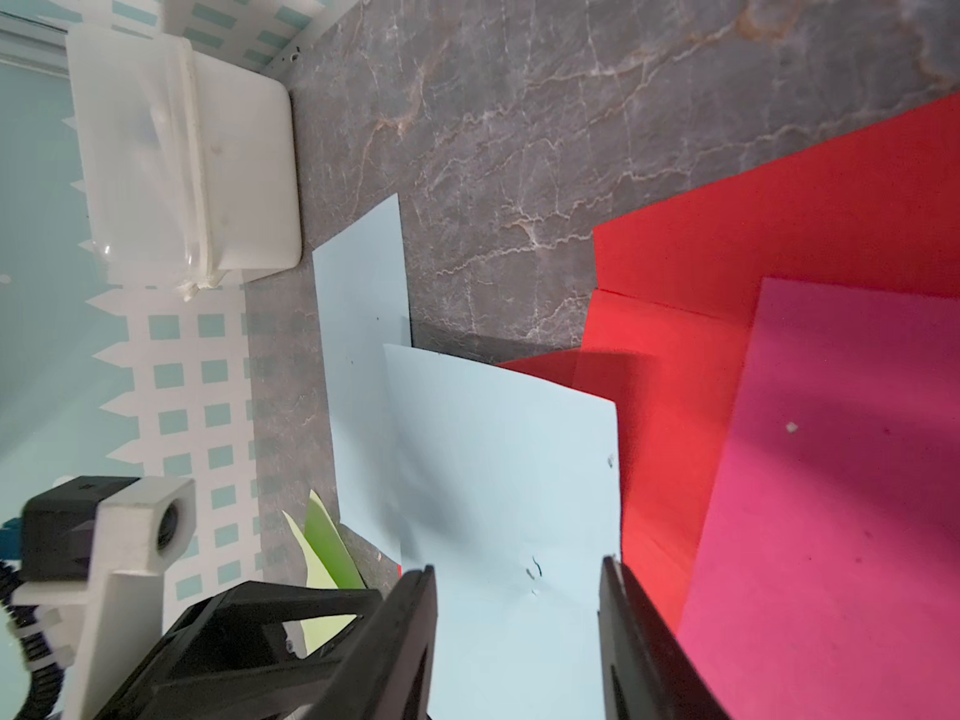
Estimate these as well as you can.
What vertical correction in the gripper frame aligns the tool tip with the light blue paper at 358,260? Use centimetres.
up by 2.0
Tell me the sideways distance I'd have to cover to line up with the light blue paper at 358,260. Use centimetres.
left by 10.3
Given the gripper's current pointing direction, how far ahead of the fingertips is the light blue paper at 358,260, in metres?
0.218
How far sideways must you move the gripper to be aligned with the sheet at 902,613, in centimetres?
right by 8.4
